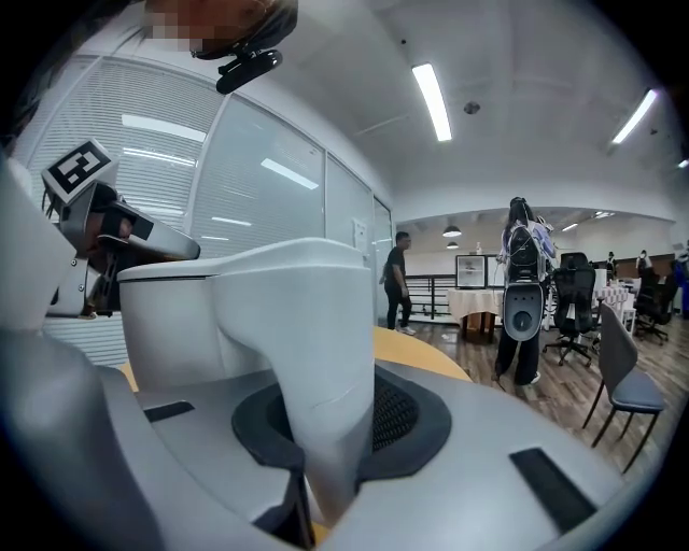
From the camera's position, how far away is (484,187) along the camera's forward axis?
2268 millimetres

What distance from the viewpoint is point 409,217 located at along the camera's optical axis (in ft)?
10.23

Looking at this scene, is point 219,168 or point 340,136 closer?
point 219,168

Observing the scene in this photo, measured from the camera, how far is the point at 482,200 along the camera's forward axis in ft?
7.61

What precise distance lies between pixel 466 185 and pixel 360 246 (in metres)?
2.57

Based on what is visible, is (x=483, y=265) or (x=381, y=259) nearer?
(x=483, y=265)

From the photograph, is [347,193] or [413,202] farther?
[413,202]

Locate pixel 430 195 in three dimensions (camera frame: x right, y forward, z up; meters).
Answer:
(1.704, 2.867, 1.658)

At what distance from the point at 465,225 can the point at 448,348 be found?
13.797 ft

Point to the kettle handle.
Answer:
(312, 355)

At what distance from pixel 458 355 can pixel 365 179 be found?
2.71 metres

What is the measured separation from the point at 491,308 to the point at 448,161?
2934mm

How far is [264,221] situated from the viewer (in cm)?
101.3

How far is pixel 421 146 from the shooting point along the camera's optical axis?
2.53 m

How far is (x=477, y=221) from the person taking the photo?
4009 mm

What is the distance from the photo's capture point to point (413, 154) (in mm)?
2776

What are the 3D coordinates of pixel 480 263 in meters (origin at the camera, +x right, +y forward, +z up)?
(1.883, 1.887, 0.201)

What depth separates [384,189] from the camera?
113.37 inches
